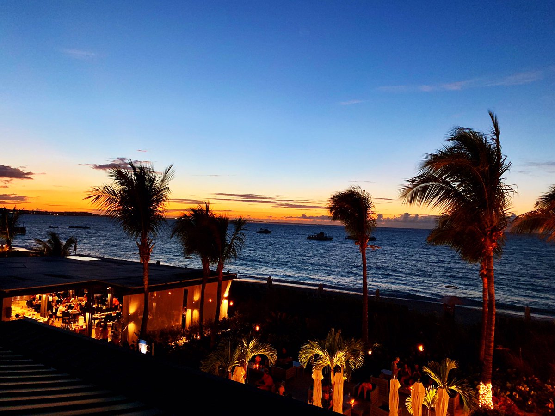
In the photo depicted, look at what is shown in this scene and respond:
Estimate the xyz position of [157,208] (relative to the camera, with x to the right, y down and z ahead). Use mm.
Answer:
(-3754, 22, 10859)

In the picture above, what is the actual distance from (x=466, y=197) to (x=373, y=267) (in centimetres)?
5161

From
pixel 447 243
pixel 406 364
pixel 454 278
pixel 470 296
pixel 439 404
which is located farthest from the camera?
pixel 454 278

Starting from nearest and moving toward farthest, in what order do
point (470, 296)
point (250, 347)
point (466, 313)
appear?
point (250, 347), point (466, 313), point (470, 296)

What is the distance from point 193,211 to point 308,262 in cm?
5228

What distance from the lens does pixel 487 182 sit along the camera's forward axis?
8.31 m

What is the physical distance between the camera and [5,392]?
3.72 meters

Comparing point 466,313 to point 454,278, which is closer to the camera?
point 466,313

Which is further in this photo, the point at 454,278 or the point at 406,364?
the point at 454,278

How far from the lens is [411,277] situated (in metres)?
49.1

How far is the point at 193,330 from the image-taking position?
528 inches

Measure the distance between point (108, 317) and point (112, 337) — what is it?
183cm

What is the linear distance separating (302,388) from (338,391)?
324cm

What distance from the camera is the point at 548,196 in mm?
8688

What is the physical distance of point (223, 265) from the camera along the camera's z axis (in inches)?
549

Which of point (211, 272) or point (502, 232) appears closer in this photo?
point (502, 232)

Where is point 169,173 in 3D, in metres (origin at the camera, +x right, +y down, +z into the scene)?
(-3.38, -1.09, 10.82)

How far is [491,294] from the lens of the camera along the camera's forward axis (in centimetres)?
827

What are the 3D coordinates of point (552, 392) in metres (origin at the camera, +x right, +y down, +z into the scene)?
(6.47, 4.35, 8.17)

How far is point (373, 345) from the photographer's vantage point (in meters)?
12.3

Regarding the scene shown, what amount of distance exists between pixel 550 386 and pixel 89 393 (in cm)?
995

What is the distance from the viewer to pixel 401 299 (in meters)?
22.4

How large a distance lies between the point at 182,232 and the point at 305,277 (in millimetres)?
36299
